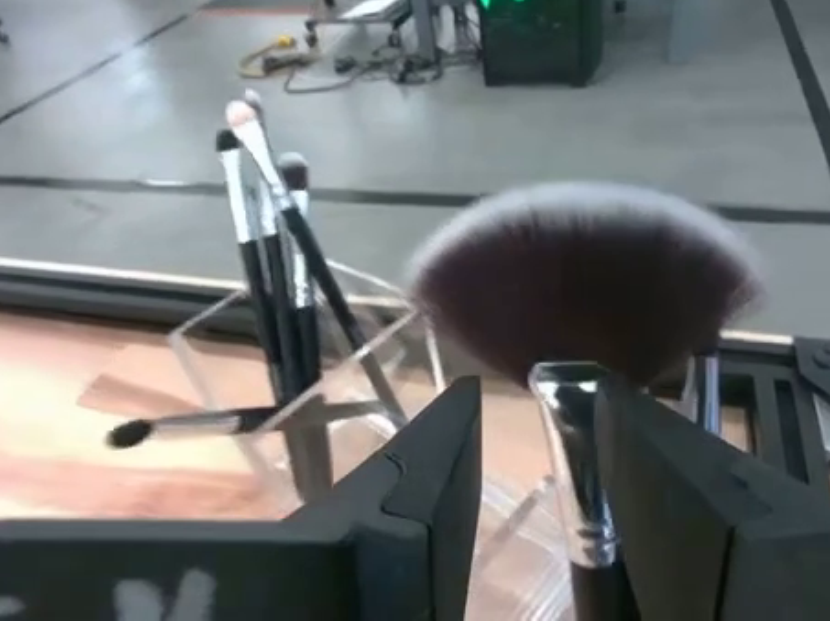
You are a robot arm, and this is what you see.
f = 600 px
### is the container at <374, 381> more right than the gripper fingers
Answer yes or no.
No

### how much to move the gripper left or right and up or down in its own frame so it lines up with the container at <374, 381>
1.7 in left, 1.3 in down

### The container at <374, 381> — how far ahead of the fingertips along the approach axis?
2.5 in

